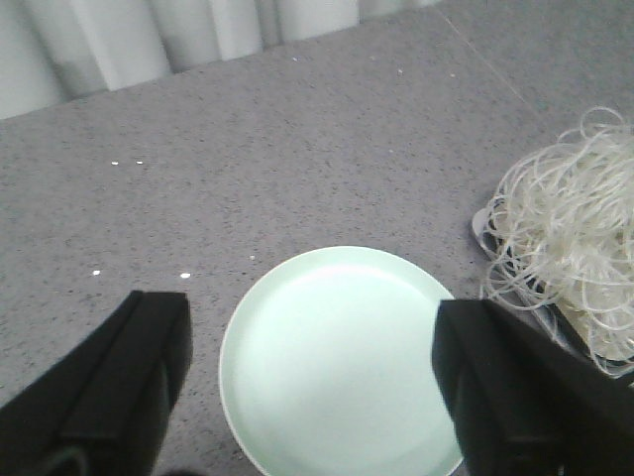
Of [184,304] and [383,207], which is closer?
[184,304]

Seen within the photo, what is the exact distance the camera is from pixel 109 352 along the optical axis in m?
0.09

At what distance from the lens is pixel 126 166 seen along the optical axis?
1.591 feet

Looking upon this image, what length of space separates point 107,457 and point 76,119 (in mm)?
530

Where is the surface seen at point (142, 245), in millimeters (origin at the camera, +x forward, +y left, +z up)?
(427, 154, -26)

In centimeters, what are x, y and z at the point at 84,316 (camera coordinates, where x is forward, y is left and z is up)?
(38.9, 18.5, -8.0)

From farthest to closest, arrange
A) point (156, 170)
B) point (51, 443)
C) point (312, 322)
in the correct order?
point (156, 170), point (312, 322), point (51, 443)

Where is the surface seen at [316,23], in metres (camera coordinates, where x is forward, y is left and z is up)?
(0.593, 0.002, 0.234)

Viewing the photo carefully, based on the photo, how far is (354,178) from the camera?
464mm

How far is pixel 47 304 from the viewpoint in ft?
1.30

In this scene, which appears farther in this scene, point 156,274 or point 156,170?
point 156,170

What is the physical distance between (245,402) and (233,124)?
0.29 m

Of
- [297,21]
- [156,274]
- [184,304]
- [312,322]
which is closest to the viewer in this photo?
[184,304]

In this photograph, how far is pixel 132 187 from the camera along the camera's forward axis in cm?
46.7

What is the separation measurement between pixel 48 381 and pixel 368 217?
37.0 cm

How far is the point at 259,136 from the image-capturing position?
0.50m

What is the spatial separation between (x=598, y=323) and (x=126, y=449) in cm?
31.5

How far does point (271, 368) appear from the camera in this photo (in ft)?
1.17

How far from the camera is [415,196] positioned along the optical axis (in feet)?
1.48

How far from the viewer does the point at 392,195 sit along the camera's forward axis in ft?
1.48

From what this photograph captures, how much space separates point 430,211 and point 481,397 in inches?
14.37

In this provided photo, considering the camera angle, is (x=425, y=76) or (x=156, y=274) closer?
(x=156, y=274)

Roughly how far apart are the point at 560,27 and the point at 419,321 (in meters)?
0.44
